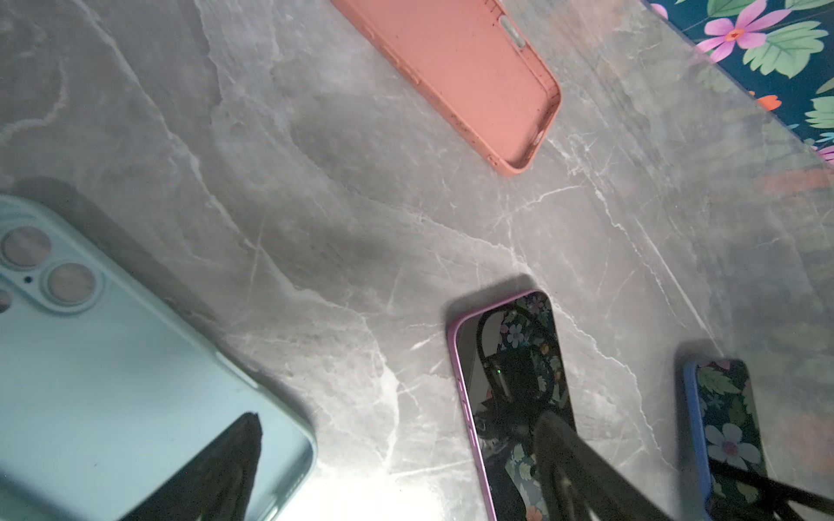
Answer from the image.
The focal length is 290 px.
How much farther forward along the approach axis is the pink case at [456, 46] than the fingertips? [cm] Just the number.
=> 14.6
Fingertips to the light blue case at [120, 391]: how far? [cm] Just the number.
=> 10.9
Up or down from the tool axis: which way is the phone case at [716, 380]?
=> down
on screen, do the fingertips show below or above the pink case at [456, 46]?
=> below
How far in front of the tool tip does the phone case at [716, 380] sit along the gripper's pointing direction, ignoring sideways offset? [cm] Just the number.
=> 9.6
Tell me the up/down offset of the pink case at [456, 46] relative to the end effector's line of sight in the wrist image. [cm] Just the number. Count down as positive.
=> -11.9
